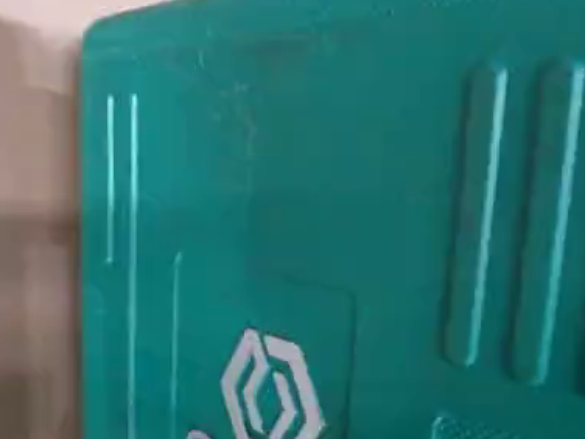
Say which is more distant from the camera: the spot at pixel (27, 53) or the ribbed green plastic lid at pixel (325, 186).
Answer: the spot at pixel (27, 53)
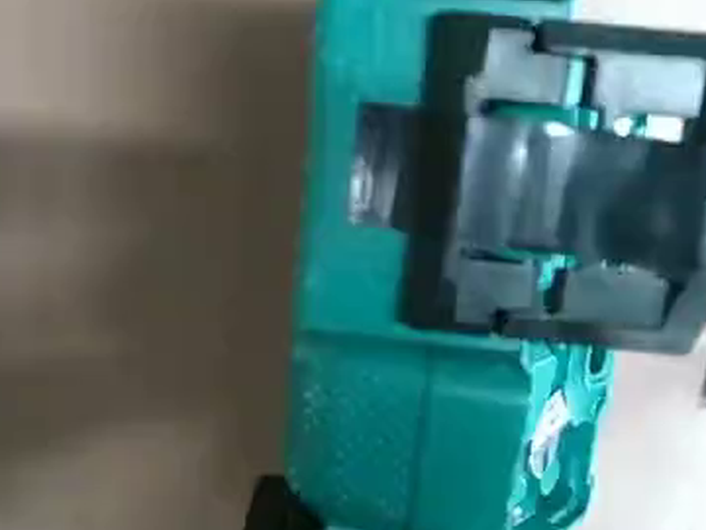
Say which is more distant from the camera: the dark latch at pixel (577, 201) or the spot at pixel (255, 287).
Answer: the spot at pixel (255, 287)
